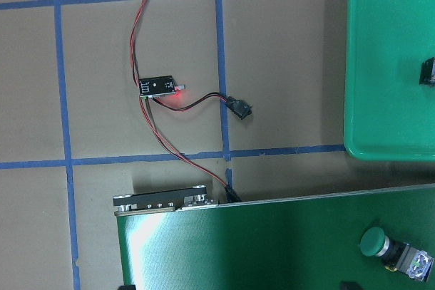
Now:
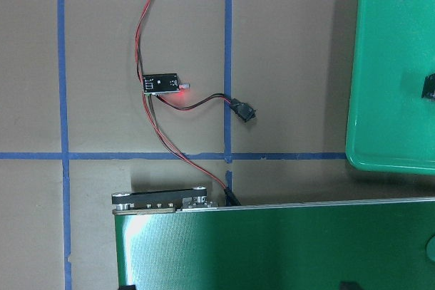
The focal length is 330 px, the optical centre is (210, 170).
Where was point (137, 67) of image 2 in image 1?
[133, 71]
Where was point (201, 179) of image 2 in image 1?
[201, 178]
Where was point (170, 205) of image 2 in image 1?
[170, 204]
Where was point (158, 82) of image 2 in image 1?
[154, 85]
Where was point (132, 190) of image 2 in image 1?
[134, 192]
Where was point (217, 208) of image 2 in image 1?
[218, 205]
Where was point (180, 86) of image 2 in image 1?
[176, 88]
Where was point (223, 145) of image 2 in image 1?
[221, 143]
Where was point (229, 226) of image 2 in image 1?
[230, 222]
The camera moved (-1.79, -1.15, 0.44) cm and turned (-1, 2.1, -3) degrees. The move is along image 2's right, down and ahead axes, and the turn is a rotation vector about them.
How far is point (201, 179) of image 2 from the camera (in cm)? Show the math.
Match in image 1: (201, 178)
Lens distortion: small
Without the rotation = (201, 178) rotated by (1, -2.1, 3) degrees = (189, 171)
Disparity in x = 189 - 201 = -12 px
Pixels from centre = 189 - 210 = -21 px
Depth = (focal length * move right - pixels from centre * move ahead) / disparity = (330 * (-1.79) - (-21) * 0.44) / (-12) = (-590.7 - (-9.24)) / (-12) = -581.46 / (-12) = 48.5 cm
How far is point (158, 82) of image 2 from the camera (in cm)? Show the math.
Match in image 1: (154, 85)
Lens distortion: small
Without the rotation = (154, 85) rotated by (1, -2.1, 3) degrees = (146, 75)
Disparity in x = 146 - 158 = -12 px
Pixels from centre = 146 - 210 = -64 px
Depth = (focal length * move right - pixels from centre * move ahead) / disparity = (330 * (-1.79) - (-64) * 0.44) / (-12) = (-590.7 - (-28.16)) / (-12) = -562.54 / (-12) = 46.9 cm
